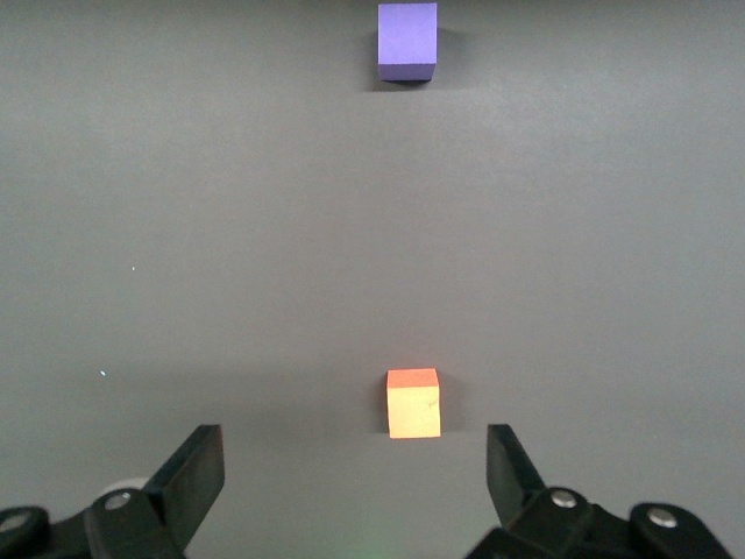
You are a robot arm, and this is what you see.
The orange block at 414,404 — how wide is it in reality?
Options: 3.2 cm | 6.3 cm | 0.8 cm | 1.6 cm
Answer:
6.3 cm
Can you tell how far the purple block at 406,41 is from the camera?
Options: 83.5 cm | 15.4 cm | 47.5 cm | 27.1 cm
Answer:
47.5 cm
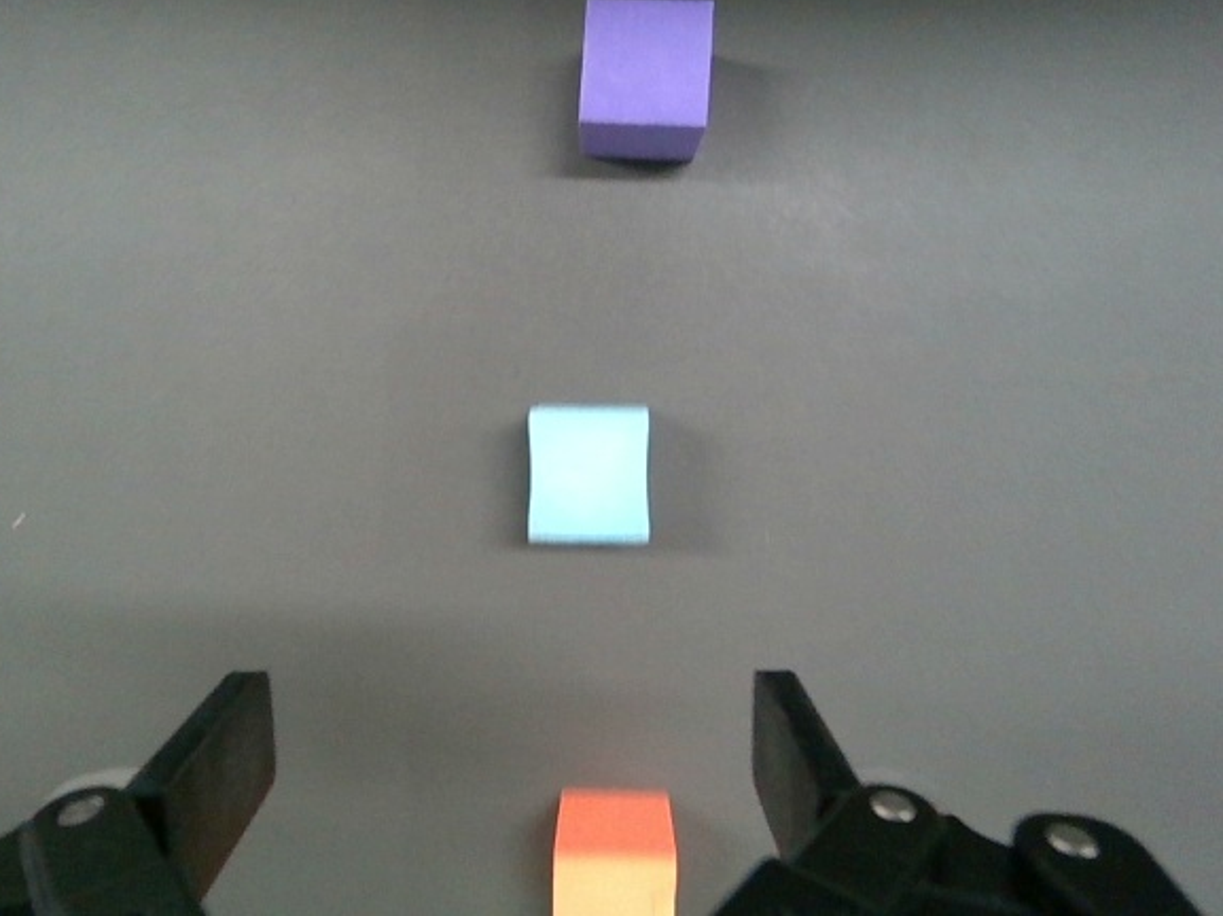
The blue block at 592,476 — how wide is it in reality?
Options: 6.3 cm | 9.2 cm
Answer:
6.3 cm
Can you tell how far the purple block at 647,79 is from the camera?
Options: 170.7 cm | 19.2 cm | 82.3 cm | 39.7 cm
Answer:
39.7 cm
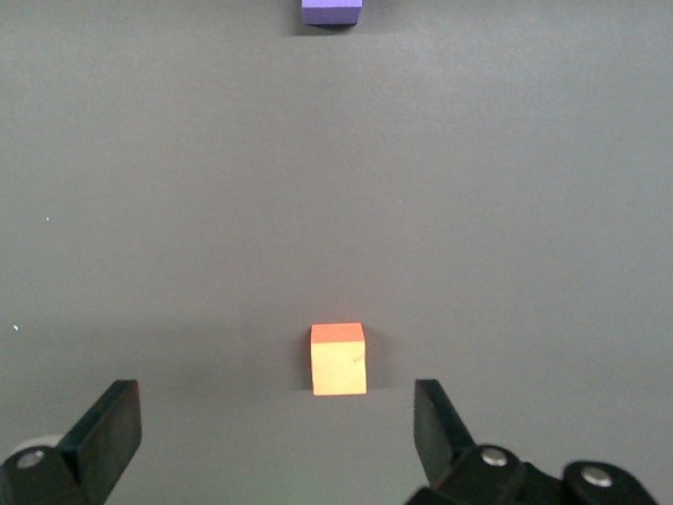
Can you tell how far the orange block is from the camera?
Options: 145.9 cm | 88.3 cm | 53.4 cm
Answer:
53.4 cm
